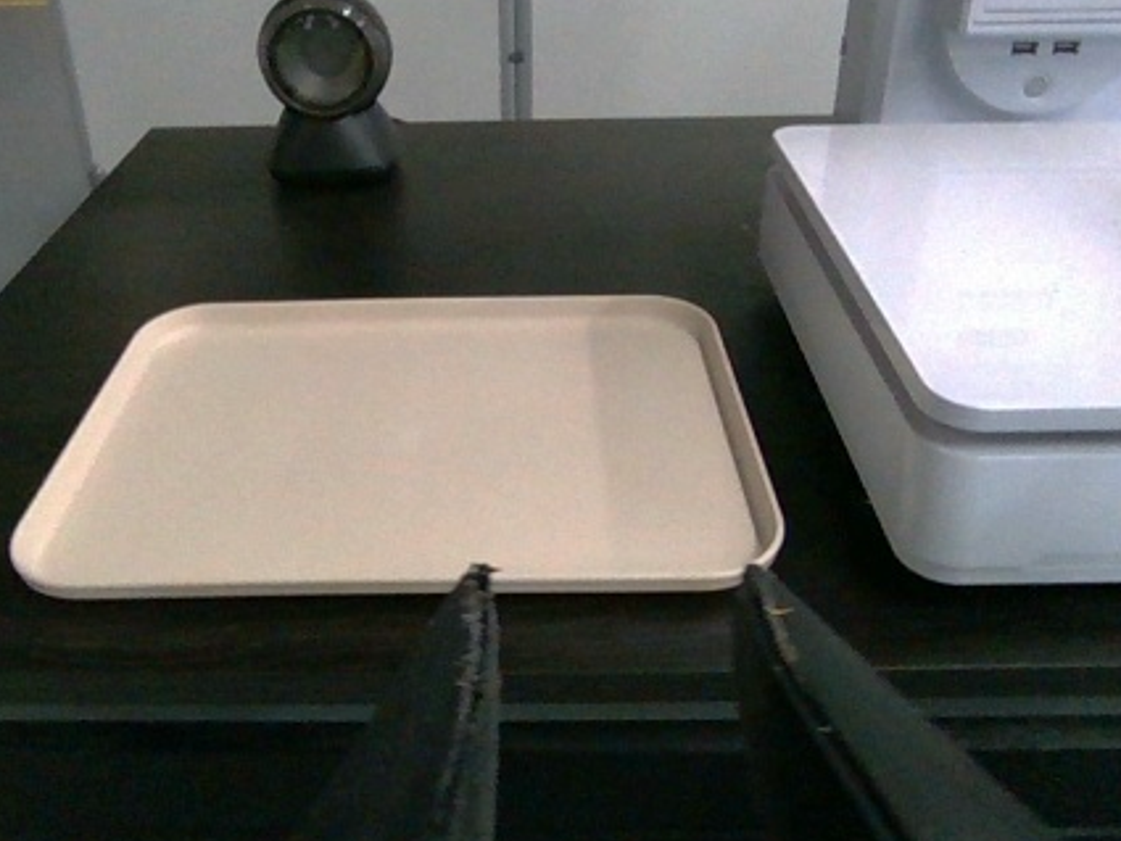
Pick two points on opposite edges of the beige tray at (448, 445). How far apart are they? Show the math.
Actual size ≈ 30.2 cm
Edge pixels: (65, 451), (754, 441)
Size in pixels = √((754 − 65)² + (451 − 441)²) = 689 px
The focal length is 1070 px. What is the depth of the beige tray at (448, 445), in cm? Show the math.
Distance = focal length × actual size ÷ size in pixels = 1070 × 30.2 ÷ 689 = 46.9 cm
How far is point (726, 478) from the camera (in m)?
0.45
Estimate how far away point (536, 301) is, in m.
0.57
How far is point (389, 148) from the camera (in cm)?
76.2
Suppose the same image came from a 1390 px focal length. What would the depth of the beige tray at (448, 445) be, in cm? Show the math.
Distance = focal length × actual size ÷ size in pixels = 1390 × 30.2 ÷ 689 = 60.9 cm
